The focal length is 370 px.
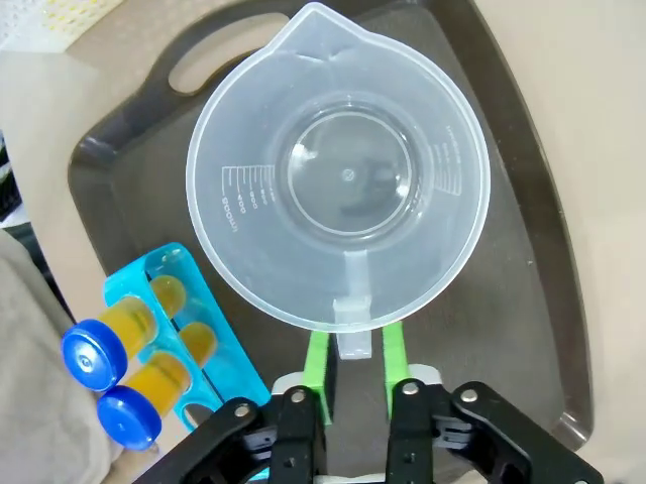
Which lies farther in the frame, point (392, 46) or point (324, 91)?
point (324, 91)

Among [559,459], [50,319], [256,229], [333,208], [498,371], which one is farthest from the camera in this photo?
[50,319]

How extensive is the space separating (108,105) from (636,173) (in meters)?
0.399

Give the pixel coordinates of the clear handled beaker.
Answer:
(343,171)

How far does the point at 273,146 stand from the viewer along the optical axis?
0.174 meters

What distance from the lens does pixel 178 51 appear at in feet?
0.594

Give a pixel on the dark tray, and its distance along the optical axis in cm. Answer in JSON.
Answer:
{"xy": [525, 253], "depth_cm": 21.7}

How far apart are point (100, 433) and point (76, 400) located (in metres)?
0.049

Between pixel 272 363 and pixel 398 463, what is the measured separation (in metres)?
0.190

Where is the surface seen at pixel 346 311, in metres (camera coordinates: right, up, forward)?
(0.007, -0.022, 0.129)

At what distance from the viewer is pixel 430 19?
190 millimetres

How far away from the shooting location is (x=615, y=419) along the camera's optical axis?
0.248m

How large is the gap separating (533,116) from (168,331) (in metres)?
0.261

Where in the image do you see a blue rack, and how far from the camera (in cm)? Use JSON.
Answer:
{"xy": [224, 351], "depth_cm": 24.0}

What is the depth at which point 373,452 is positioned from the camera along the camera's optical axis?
0.265 meters

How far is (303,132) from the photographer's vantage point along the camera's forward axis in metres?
0.198

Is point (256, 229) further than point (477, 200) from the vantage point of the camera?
Yes

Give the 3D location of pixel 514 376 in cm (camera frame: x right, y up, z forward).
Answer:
(14.1, -9.6, 23.9)

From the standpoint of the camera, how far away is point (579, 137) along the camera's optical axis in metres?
0.200

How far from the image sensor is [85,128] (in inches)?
9.09
